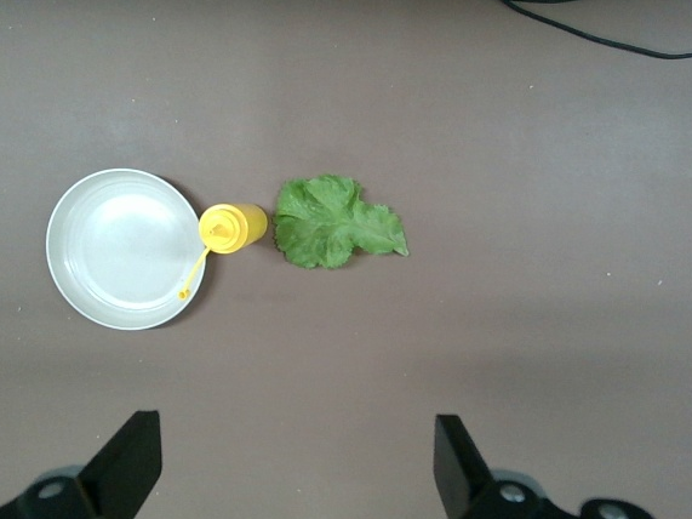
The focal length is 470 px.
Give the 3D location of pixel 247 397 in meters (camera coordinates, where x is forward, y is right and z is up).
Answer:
(0.608, -0.128, -0.179)

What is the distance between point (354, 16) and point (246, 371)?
457 millimetres

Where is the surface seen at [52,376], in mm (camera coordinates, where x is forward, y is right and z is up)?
(610, -391, -156)

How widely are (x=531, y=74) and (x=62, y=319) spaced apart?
2.173 ft

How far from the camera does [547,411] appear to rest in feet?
1.982

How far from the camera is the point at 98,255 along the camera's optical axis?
22.80 inches

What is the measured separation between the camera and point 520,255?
580 mm

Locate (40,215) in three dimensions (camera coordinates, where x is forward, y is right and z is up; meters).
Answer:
(0.583, -0.390, 0.057)

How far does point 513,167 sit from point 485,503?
522 millimetres

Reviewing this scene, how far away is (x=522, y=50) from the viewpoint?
1.811 feet

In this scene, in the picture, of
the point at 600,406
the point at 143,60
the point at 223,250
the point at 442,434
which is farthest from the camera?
the point at 600,406

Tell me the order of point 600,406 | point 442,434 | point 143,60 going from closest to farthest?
point 442,434
point 143,60
point 600,406

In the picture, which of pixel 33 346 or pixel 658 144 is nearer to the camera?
pixel 658 144

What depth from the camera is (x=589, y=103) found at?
0.559 m

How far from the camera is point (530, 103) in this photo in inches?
22.02

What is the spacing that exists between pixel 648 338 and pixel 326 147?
1.528 feet

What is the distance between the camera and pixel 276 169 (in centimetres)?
57.1

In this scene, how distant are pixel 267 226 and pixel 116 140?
0.216 metres

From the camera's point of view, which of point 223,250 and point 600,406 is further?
point 600,406

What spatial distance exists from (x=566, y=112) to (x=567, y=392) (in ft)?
1.137

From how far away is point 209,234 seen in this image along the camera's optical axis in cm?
42.8

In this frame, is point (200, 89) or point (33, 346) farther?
point (33, 346)

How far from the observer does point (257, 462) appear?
62.0 centimetres
